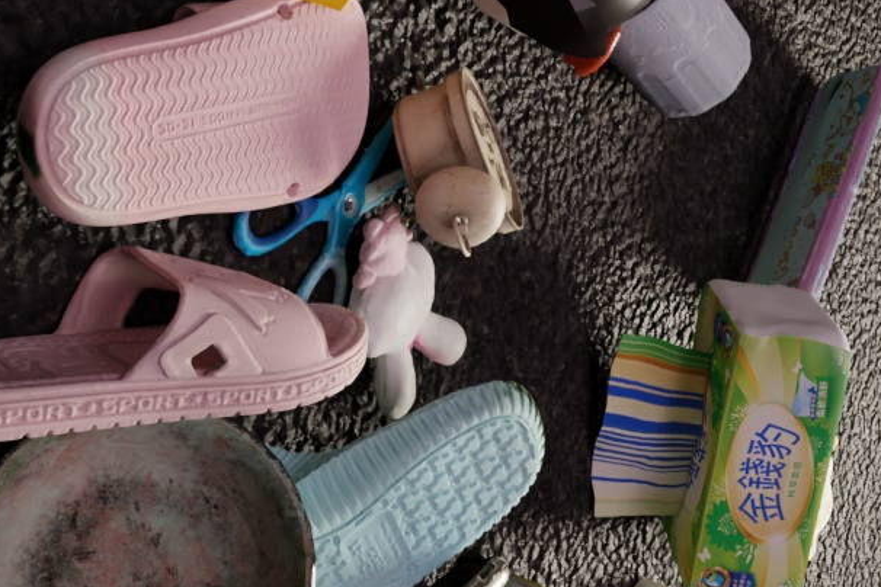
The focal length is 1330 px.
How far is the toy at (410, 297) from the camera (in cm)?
73.4
